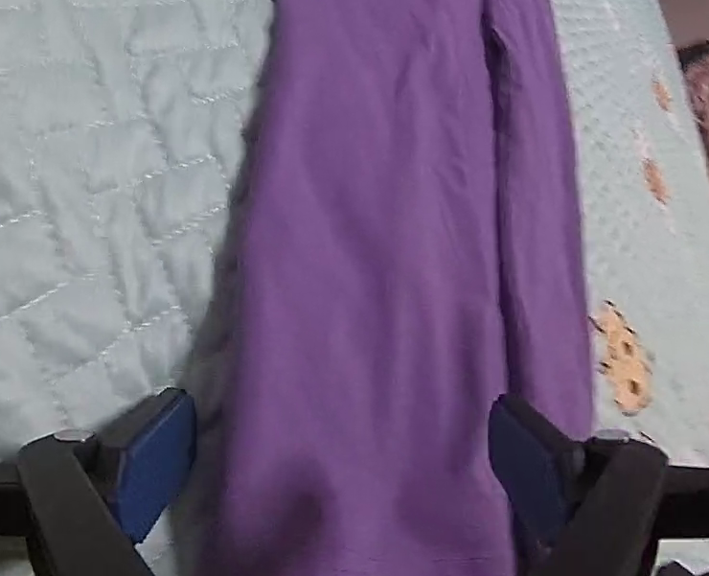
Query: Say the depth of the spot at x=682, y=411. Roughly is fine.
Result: Approximately 23 inches.
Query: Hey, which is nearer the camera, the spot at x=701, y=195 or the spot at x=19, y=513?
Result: I'd say the spot at x=19, y=513.
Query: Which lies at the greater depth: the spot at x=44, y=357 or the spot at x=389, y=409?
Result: I think the spot at x=389, y=409.
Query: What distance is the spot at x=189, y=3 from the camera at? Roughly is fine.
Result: Around 7 inches.
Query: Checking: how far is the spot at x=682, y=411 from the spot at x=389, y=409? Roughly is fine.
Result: Straight line: 19 inches.
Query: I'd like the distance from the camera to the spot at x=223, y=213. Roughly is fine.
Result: 7 inches or so.
